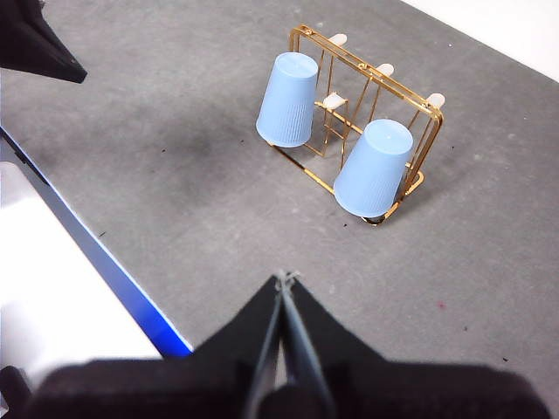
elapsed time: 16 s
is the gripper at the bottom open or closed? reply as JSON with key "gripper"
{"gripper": "closed"}
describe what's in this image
Two light blue cups hang upside down on a gold wire rack on a dark grey surface, with a white object with a blue edge at the left and dark gripper fingers at the bottom.
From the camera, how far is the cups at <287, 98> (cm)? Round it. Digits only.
49
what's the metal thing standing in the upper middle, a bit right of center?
gold wire cup rack
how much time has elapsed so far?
16 s have elapsed.
